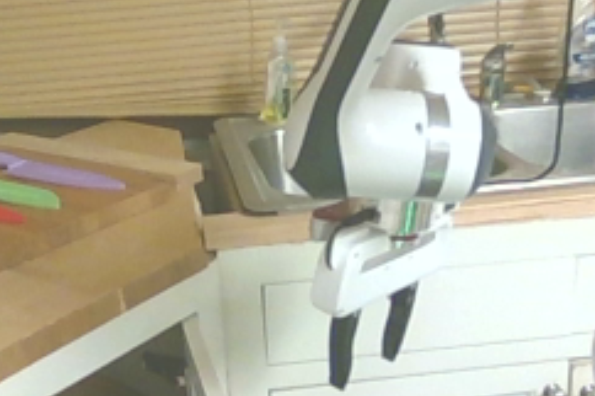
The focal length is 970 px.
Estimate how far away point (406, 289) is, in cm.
102.0
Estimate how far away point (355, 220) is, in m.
0.911
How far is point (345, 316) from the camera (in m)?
0.949
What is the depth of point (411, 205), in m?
0.915
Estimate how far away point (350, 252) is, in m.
0.899
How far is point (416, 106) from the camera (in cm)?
80.9
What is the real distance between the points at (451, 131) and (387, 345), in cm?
32.4
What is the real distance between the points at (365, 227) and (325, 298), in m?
0.079
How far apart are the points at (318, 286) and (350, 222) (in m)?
0.068
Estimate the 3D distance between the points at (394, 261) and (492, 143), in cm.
18.8
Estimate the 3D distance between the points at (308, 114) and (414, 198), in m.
0.121
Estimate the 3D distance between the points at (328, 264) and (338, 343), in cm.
10.6
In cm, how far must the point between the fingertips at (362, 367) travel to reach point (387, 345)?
4.3
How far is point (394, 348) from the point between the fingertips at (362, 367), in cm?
4.5
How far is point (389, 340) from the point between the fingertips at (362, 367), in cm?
4.6
